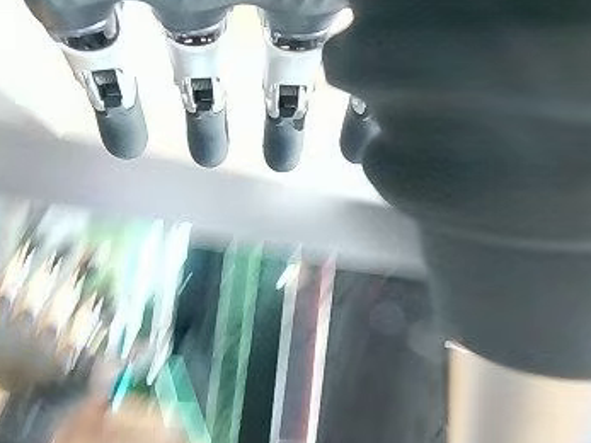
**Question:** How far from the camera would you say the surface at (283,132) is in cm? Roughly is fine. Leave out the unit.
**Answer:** 17

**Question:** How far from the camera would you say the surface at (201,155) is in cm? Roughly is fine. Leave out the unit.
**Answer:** 19

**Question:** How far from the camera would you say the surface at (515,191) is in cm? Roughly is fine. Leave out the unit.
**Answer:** 6

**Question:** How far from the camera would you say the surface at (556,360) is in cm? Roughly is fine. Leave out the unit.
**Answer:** 6

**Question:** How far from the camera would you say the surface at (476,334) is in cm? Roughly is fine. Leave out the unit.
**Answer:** 7

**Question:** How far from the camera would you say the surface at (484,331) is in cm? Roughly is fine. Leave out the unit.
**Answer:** 7

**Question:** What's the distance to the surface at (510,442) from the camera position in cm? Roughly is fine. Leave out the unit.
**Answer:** 7

